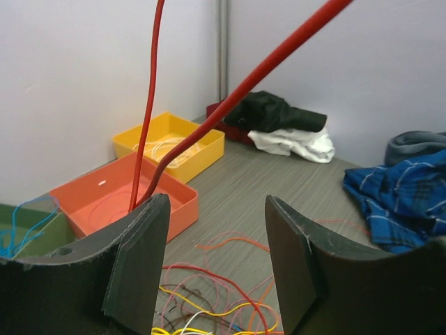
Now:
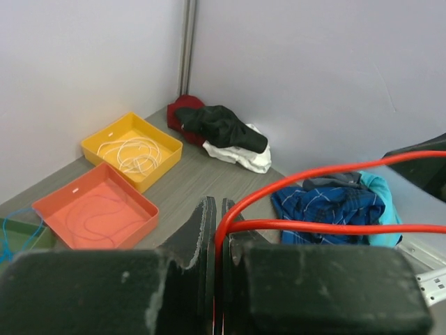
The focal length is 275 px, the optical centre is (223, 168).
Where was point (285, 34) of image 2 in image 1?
out of view
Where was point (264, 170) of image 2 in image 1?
[327, 159]
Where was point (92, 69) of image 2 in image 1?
[122, 52]
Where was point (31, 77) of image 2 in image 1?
[56, 49]
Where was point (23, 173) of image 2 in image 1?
[48, 167]
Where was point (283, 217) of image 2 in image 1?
[367, 201]
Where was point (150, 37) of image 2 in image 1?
[183, 28]
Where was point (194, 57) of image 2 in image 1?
[230, 55]
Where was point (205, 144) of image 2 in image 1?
[250, 133]
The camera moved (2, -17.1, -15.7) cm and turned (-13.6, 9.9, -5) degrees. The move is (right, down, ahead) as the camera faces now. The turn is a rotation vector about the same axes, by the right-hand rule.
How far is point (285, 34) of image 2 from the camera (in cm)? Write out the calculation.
Same point in image 1: out of view, so can't triangulate
Depth by eye ≈ 66.5 cm
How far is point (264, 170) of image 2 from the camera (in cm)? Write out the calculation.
Same point in image 1: (327, 159)
Lens distortion: small
Corrected for the turn = (327, 159) rotated by (13.6, -9.9, 5) degrees = (281, 101)
Shift in y = 101 - 170 = -69 px
Pixels from centre = 101 - 168 = -67 px
Depth = (focal length × move down - pixels from centre × move ahead) / shift = (275 × (-17.1) - (-67) × (-15.7)) / (-69) = (-4702.5 - 1051.9) / (-69) = -5754.4 / (-69) = 83.4 cm
